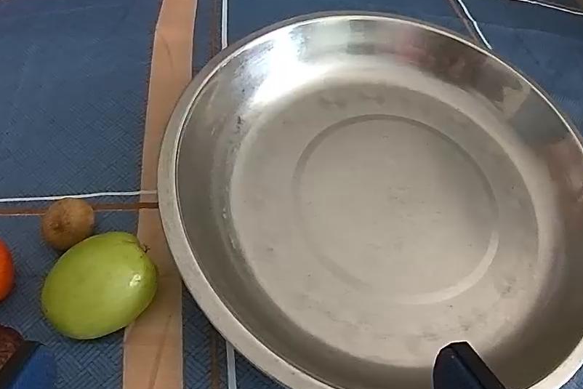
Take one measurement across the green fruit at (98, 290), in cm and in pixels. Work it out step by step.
Physical span ≈ 3.9 cm
Edge pixels: (74, 245), (120, 330)
Span in pixels = √((120 - 74)² + (330 - 245)²) = 97 px
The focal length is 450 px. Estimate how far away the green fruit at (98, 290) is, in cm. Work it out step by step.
Depth = focal length × physical span / span in pixels = 450 × 3.9 / 97 = 18.1 cm
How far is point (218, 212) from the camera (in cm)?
20.5
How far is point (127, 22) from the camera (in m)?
0.287
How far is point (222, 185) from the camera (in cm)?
21.4
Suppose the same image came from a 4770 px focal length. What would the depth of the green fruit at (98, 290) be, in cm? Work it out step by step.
Depth = focal length × physical span / span in pixels = 4770 × 3.9 / 97 = 191.8 cm
